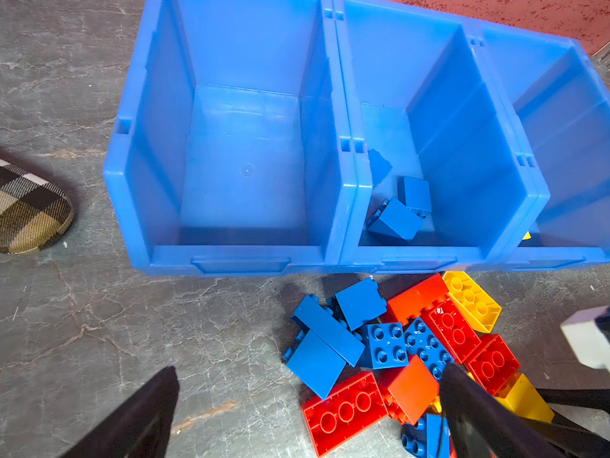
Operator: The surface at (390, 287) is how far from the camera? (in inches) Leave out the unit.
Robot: 10.9
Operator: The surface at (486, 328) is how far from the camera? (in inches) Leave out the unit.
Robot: 10.2
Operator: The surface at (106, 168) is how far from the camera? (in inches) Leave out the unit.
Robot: 6.0
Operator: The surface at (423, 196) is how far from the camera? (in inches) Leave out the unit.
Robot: 12.0
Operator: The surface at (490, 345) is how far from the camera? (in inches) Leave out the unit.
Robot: 10.1
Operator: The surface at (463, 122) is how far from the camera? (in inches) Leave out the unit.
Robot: 10.8
